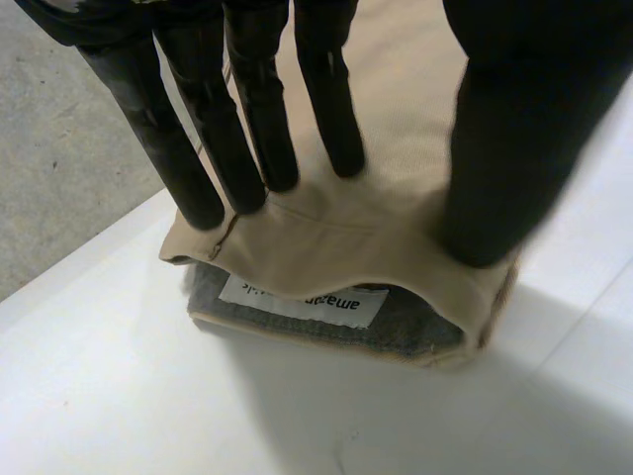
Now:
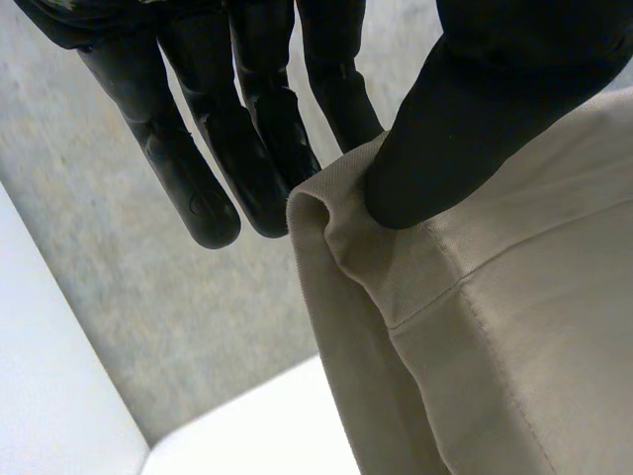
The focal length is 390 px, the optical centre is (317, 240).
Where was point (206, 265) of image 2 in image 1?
out of view
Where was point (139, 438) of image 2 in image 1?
out of view
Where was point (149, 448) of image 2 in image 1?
out of view
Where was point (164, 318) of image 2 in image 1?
out of view
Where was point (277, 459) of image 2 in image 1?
[26, 379]
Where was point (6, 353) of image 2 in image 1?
out of view
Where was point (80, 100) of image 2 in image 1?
out of view
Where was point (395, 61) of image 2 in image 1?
out of view
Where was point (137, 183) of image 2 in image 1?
out of view
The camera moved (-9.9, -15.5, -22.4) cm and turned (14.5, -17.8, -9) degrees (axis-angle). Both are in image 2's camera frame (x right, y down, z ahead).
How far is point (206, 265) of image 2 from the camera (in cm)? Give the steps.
Same point in image 1: out of view, so can't triangulate
Estimated depth ≈ 76.8 cm
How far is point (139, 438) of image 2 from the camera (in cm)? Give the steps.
Same point in image 1: out of view, so can't triangulate
Estimated depth ≈ 72.9 cm
